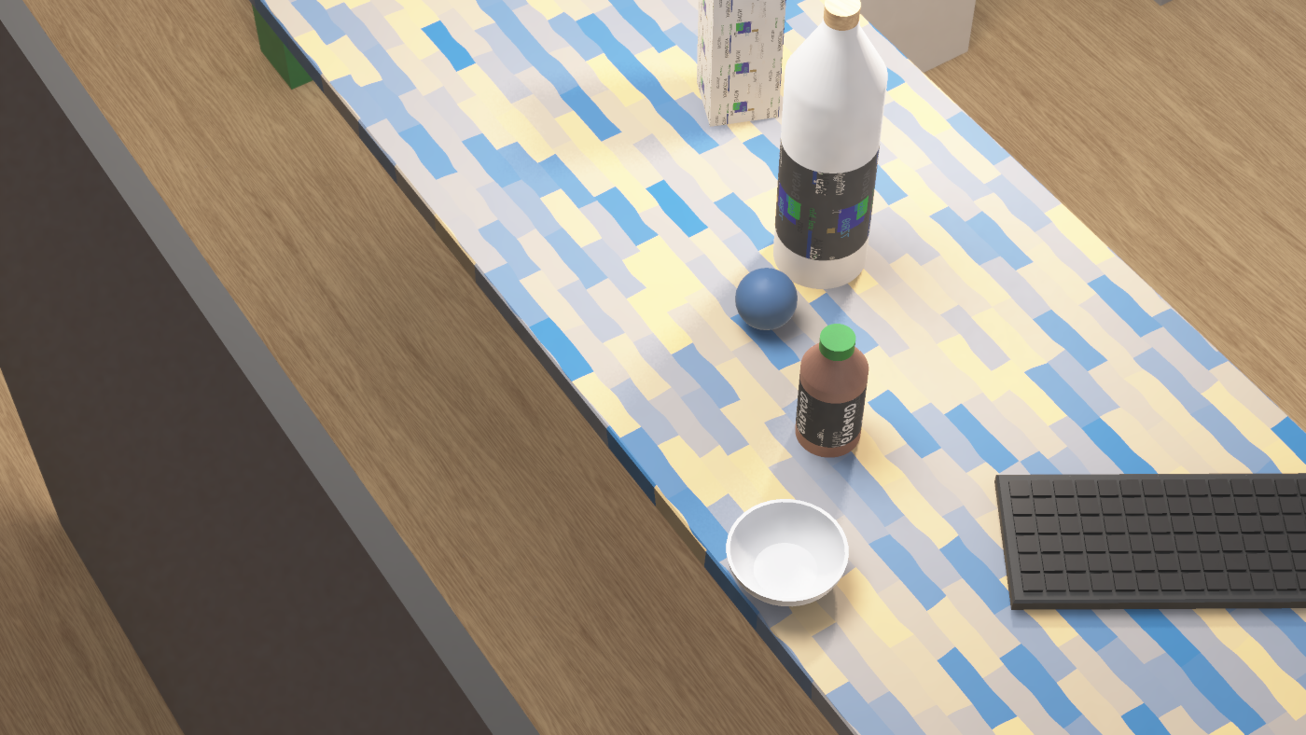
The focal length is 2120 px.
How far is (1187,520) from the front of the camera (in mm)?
1790

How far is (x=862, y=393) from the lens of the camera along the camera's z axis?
1799 mm

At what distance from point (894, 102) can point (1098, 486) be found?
50.3cm

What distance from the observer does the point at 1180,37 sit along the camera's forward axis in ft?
11.288

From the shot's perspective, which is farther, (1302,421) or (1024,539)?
(1302,421)

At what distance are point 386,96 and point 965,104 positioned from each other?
144.0 cm

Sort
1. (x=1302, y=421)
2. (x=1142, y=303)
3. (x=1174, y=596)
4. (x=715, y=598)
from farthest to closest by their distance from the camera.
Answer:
1. (x=1302, y=421)
2. (x=715, y=598)
3. (x=1142, y=303)
4. (x=1174, y=596)

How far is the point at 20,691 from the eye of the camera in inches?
105.87

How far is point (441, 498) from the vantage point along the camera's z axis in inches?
113.17

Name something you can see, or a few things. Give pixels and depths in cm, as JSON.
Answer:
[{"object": "bowl", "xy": [786, 552], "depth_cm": 178.5}, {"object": "bottle", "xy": [831, 394], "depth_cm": 178.1}]

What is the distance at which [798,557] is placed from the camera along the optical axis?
1.782 meters

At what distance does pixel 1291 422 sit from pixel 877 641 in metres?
0.441

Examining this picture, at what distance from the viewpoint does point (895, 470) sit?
1.843 m

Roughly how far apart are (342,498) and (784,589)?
0.662 meters

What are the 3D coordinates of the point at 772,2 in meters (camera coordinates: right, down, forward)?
(0.112, -0.343, 1.991)

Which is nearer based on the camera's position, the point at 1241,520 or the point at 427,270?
the point at 1241,520

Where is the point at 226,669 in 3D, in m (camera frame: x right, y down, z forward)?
(-0.393, 0.278, 1.956)

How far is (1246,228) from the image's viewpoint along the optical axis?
3.180 meters
